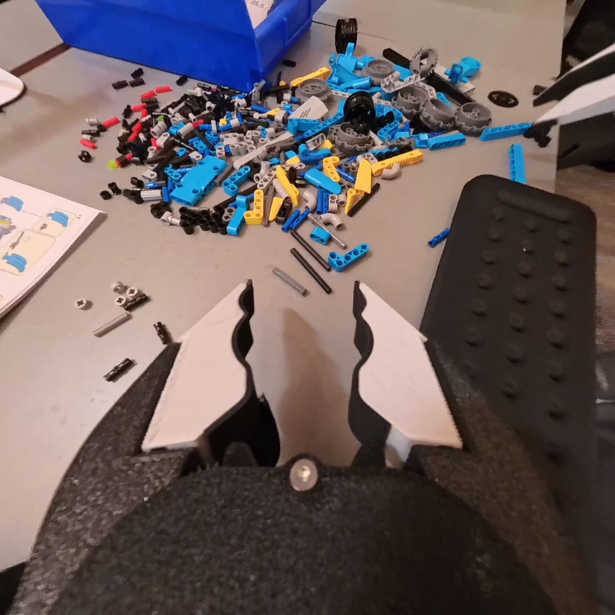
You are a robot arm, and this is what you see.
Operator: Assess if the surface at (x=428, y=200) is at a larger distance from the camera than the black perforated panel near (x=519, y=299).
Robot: yep
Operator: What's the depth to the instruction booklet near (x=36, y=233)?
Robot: Somewhere near 20.3 cm.
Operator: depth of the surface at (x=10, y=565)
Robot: It's about 12.5 cm away.
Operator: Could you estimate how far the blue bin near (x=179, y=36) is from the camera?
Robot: About 26.7 cm from the camera.
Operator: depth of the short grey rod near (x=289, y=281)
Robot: Its depth is about 18.9 cm.
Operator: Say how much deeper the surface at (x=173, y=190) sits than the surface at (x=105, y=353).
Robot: That's about 5.6 cm.
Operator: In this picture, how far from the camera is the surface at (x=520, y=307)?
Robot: It's roughly 16.5 cm from the lens.
